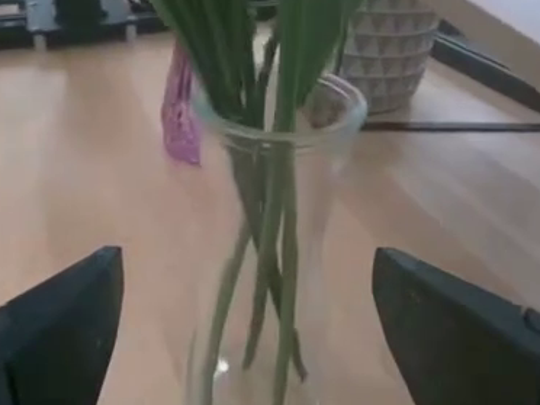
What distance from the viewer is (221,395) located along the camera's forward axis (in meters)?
0.21

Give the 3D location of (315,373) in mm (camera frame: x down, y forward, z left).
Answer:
(78, 221, -20)

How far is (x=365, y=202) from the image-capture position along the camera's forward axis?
32.7 cm

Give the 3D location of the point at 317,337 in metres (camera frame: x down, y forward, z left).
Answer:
(0.066, 0.237, -0.022)

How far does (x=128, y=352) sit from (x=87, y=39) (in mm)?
430

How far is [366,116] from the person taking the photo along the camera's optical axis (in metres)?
0.42

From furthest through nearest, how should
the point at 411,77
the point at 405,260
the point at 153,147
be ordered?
1. the point at 411,77
2. the point at 153,147
3. the point at 405,260

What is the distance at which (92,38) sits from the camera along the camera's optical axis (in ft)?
1.73

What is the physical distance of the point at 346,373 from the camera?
0.732 ft

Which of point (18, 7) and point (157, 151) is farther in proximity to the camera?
point (18, 7)

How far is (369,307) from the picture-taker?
0.26 m

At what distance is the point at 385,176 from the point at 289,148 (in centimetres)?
24.7

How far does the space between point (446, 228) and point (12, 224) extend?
0.898ft

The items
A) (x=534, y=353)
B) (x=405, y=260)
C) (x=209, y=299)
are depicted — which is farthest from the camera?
(x=209, y=299)

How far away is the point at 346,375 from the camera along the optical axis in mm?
223

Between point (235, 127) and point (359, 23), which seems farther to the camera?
point (359, 23)

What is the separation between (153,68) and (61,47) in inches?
5.03

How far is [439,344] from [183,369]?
0.15 meters

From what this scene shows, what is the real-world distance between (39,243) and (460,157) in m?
0.31

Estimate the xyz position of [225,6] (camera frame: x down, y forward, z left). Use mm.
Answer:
(-43, 103, 10)

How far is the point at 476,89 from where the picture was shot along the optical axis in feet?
1.58

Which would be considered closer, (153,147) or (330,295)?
(330,295)

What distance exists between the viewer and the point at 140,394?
0.20m
